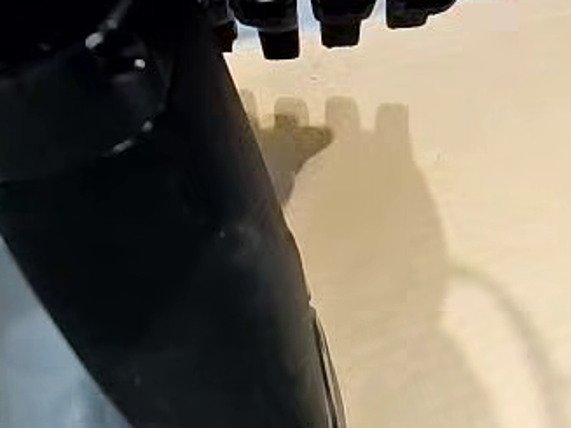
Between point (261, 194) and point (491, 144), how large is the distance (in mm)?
201

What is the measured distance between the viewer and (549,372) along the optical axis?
17.3 centimetres

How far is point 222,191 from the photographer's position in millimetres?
58

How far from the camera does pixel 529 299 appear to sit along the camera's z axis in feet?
0.62

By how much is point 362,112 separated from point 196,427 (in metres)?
0.20

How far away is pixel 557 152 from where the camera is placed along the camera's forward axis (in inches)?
9.24

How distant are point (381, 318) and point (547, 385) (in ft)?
0.18

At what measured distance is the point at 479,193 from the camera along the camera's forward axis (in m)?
0.22

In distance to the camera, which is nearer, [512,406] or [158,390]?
[158,390]

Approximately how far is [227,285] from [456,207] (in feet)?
0.56

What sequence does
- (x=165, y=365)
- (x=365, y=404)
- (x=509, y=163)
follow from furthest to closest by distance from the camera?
(x=509, y=163), (x=365, y=404), (x=165, y=365)

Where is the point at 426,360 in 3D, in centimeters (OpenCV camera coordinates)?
(4.6, 4.7, 17.4)

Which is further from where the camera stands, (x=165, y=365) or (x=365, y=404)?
(x=365, y=404)

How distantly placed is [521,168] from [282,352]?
0.19 metres

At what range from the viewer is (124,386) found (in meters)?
0.07

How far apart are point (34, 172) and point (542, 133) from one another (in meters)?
0.24

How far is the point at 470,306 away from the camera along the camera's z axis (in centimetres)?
18.7

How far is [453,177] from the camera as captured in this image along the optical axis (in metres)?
0.23

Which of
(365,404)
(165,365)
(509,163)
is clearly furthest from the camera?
(509,163)

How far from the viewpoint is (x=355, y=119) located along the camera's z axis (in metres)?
0.24

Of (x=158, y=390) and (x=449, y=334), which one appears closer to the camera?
(x=158, y=390)

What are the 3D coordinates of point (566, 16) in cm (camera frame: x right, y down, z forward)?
(15.6, -11.1, 28.5)

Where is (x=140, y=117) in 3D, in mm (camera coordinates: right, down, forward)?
(-14, -9, 50)
